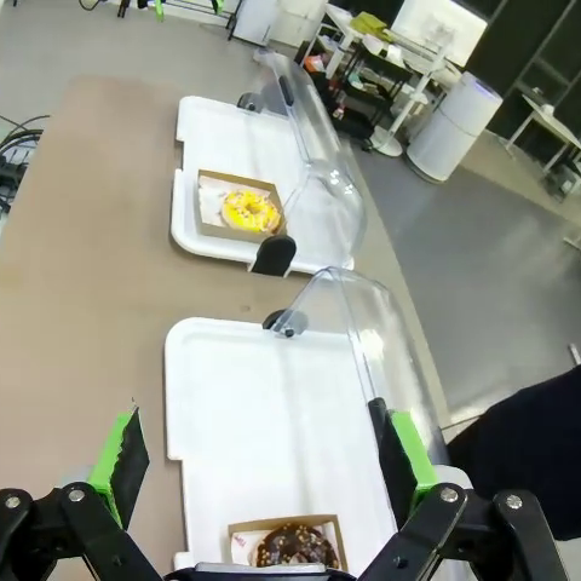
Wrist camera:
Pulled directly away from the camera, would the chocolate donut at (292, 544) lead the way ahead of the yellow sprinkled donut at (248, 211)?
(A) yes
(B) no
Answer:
B
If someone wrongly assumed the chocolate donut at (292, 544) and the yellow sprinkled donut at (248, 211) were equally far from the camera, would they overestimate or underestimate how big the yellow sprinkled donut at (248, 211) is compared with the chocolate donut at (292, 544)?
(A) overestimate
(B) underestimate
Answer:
B
